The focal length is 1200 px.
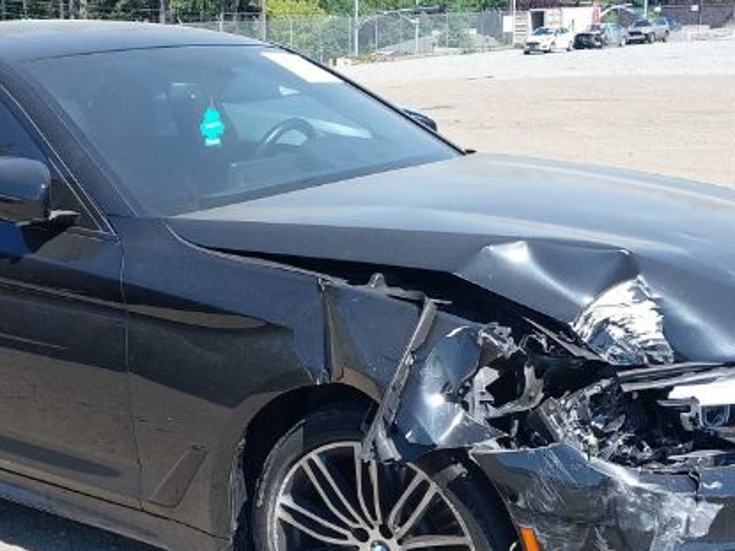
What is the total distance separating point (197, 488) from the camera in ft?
11.2

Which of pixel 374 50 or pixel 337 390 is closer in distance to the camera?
pixel 337 390

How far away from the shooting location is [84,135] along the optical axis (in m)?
3.74

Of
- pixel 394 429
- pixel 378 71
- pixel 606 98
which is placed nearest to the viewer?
pixel 394 429

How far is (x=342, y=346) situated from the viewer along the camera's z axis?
3055 millimetres

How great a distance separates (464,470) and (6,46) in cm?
226

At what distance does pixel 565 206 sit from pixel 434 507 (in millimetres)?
1044

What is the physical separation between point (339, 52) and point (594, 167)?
58296 mm

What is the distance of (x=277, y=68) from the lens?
4696 millimetres

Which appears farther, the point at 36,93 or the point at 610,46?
the point at 610,46

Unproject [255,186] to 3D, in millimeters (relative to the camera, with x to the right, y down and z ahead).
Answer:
(-359, -283, 3874)

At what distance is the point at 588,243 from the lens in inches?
123

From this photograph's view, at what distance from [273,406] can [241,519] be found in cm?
38

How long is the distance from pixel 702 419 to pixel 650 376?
6.0 inches

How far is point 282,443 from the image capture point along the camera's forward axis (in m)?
3.23

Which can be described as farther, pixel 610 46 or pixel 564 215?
pixel 610 46

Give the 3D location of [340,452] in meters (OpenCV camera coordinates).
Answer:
(-0.07, 0.46, 3.13)

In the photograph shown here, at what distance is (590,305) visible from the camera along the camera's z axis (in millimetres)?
2974

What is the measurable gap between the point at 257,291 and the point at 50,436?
3.15 ft

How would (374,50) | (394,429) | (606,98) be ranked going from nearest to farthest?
(394,429), (606,98), (374,50)

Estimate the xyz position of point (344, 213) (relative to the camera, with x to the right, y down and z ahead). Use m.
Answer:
(-0.07, -0.18, 3.48)

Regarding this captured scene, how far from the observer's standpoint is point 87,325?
3556 millimetres

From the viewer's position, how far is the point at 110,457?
3.59 meters
